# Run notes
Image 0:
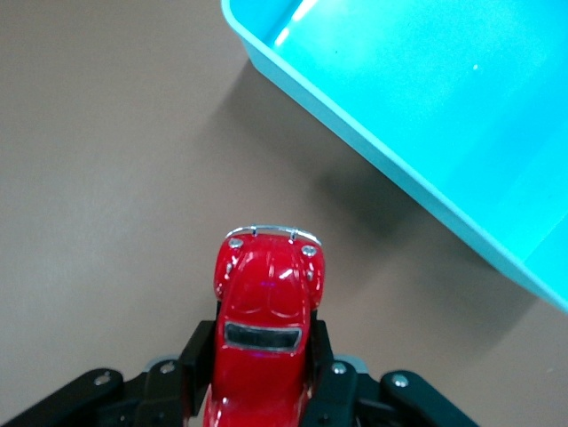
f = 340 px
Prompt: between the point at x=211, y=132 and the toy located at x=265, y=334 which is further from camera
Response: The point at x=211, y=132

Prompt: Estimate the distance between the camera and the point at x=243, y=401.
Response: About 12.2 cm

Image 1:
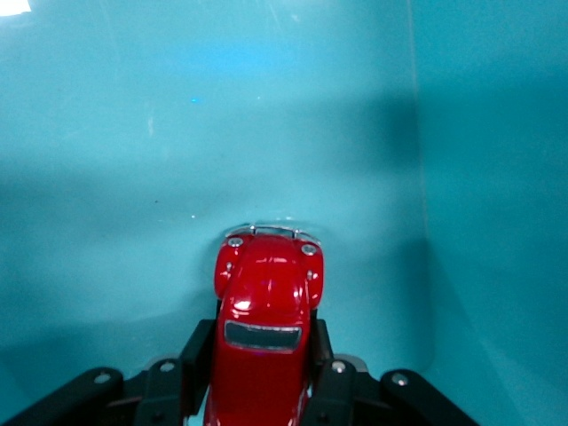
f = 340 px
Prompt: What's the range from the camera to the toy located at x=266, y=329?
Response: About 12.6 cm

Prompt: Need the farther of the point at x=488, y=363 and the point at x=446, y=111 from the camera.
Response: The point at x=488, y=363

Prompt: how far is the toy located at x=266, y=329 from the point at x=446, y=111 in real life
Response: About 11.8 cm

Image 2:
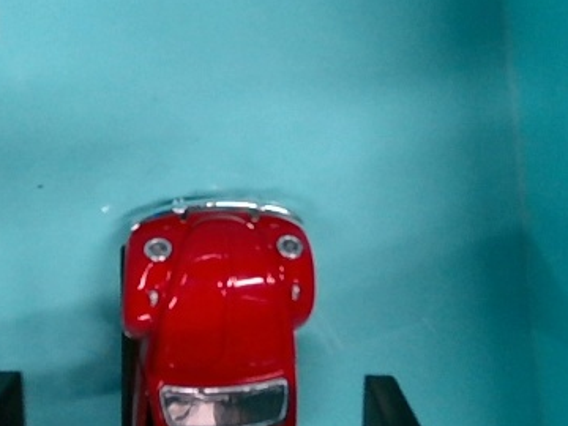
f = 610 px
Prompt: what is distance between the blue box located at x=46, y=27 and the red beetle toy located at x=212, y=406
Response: About 9.4 cm

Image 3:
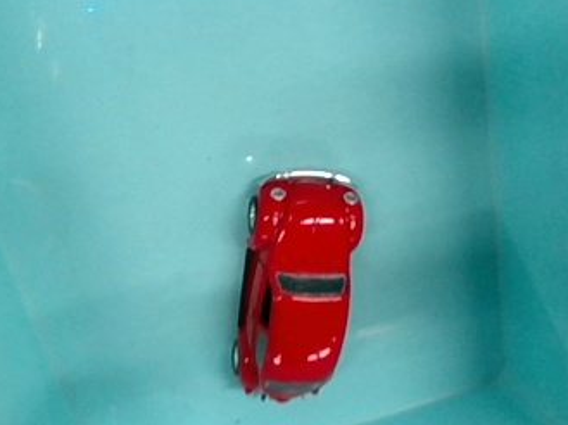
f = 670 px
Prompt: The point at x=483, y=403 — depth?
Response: About 34.8 cm

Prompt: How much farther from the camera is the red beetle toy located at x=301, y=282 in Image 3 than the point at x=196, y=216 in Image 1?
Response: 11.8 cm

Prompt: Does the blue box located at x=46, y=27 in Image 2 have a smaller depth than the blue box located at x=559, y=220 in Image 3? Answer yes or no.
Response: Yes

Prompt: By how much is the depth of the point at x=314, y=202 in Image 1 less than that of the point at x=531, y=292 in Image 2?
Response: 3.4 cm

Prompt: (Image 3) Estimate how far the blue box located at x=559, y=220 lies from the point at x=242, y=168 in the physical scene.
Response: About 13.1 cm

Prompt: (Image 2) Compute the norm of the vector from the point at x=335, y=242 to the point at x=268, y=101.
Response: About 4.6 cm

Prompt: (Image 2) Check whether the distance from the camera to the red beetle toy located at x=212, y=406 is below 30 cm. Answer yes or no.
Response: Yes

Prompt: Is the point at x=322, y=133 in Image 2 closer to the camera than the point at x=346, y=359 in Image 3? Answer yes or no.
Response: Yes

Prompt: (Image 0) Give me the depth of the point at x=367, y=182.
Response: About 28.6 cm

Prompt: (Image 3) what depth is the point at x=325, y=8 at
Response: About 27.7 cm

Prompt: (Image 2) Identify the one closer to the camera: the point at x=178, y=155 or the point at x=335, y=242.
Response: The point at x=178, y=155

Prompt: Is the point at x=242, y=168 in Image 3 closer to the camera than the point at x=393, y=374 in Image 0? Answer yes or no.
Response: No

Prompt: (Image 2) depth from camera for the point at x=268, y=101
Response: About 15.1 cm

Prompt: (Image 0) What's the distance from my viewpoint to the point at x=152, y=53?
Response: About 25.5 cm

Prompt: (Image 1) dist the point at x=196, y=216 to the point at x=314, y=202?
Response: About 5.6 cm

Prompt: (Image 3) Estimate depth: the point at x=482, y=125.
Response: About 31.2 cm

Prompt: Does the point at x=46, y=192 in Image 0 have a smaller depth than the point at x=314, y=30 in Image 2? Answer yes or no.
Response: No

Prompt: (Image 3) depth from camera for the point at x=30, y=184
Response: About 26.5 cm

